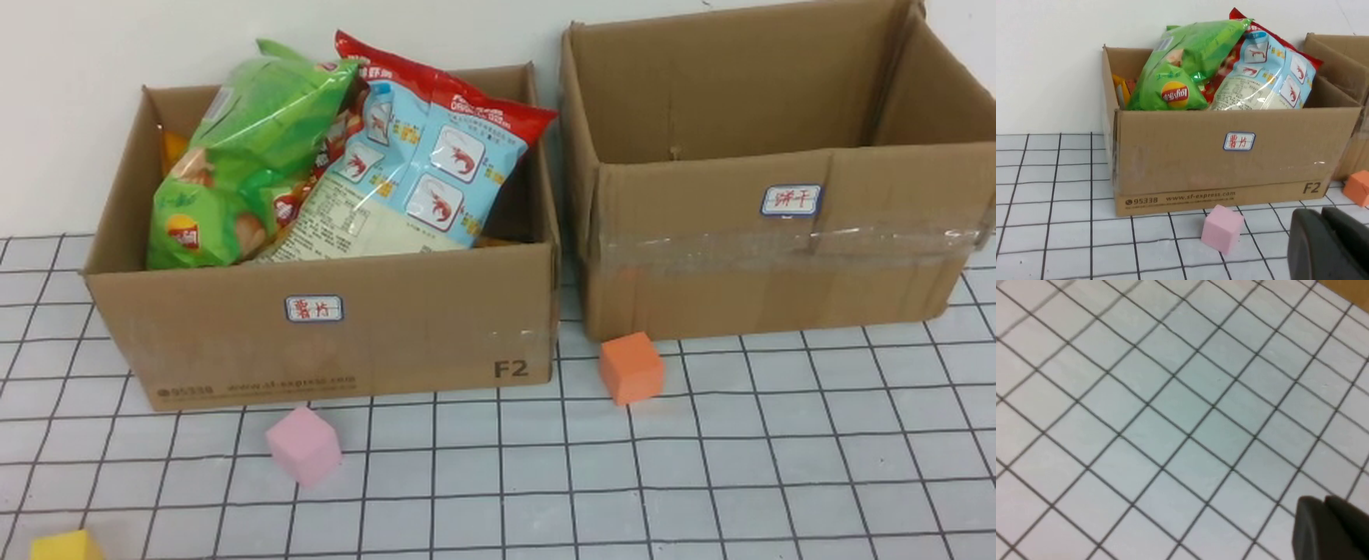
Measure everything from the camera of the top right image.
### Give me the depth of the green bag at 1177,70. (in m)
It's roughly 0.395m from the lens.

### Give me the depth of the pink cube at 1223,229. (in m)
It's roughly 0.396m from the lens.

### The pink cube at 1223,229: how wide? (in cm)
Best guess: 4.3cm.

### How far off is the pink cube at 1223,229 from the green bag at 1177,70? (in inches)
My estimate is 7.3in.

